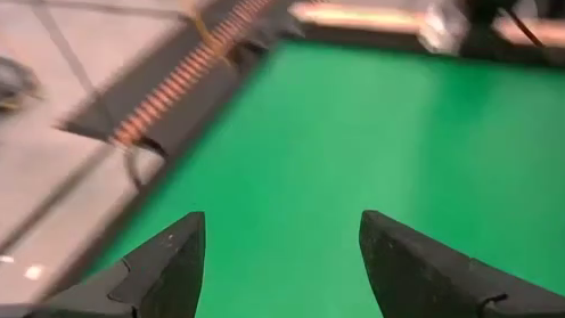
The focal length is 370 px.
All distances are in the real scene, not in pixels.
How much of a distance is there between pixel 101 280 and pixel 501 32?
74.0 centimetres

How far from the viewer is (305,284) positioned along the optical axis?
387 millimetres

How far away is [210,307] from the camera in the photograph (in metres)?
0.375

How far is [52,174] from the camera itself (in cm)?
186.6

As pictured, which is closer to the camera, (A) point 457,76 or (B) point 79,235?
(A) point 457,76

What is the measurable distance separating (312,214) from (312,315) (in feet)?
0.402

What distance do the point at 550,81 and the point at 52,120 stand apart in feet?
8.081

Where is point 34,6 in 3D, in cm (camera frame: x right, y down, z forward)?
(-253.7, -156.5, 358.2)

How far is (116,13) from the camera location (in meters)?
3.251

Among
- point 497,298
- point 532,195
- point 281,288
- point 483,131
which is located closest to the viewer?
point 497,298

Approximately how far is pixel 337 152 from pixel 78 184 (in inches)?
67.49

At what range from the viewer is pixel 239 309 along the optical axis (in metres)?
0.372

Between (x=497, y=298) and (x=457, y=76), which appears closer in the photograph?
(x=497, y=298)

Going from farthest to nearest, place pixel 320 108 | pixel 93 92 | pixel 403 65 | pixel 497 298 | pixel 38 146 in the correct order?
1. pixel 93 92
2. pixel 38 146
3. pixel 403 65
4. pixel 320 108
5. pixel 497 298

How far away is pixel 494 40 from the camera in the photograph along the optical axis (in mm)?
636

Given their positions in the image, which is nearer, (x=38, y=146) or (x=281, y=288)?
(x=281, y=288)

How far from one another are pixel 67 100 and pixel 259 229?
241.1 cm

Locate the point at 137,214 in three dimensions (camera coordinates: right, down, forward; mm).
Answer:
(-191, 73, 469)

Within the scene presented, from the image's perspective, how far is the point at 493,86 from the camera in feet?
1.959

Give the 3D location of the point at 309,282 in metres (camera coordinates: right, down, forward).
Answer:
(0.027, 0.129, 0.388)

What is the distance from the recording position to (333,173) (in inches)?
19.48

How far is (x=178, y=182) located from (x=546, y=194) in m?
0.453

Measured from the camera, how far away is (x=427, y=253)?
0.079m
